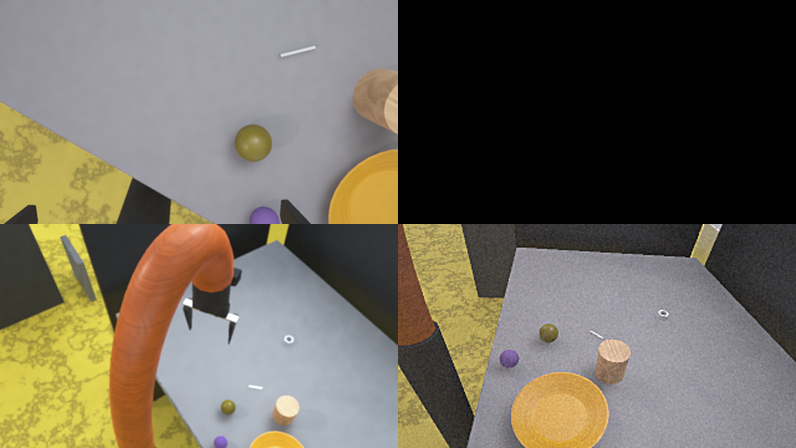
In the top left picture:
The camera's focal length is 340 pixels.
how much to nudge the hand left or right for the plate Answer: right by 223 mm
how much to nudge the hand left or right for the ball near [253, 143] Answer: right by 78 mm
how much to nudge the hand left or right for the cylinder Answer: right by 194 mm
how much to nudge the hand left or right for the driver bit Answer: right by 127 mm
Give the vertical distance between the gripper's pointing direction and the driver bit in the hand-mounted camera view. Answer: up by 38 mm
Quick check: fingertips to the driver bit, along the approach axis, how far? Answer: 235 mm
